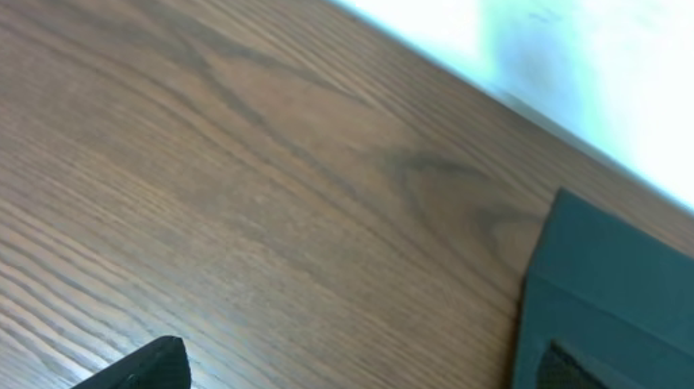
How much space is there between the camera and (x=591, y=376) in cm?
7.3

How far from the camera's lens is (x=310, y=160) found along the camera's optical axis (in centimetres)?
35.5

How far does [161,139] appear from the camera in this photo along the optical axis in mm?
346

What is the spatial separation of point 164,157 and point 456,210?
235 mm

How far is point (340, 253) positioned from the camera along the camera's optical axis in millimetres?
341

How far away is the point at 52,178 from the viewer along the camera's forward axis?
0.332 m

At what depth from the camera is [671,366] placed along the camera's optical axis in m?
0.345

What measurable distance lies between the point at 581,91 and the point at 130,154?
14.17 inches

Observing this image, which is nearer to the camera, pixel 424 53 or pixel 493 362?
pixel 493 362

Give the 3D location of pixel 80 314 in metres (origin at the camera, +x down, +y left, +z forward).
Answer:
(0.085, 0.189, 0.313)

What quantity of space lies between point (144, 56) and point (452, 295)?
1.025 feet

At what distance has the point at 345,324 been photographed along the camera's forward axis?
12.95 inches

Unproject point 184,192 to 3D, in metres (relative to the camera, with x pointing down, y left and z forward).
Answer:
(-0.001, 0.124, 0.339)

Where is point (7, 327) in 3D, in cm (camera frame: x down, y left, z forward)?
(9.3, 23.6, 30.6)

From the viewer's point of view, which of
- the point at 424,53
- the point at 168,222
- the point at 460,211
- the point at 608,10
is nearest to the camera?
the point at 608,10

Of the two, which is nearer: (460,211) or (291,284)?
(291,284)

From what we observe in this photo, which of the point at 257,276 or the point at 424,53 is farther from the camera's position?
the point at 424,53

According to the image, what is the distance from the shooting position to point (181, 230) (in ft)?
1.091

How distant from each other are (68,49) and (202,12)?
10.8 cm

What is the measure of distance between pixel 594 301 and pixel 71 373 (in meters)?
0.400

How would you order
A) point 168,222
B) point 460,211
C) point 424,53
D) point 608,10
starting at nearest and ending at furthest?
1. point 608,10
2. point 168,222
3. point 460,211
4. point 424,53

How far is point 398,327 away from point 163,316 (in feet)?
0.569

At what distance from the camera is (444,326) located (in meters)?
0.336
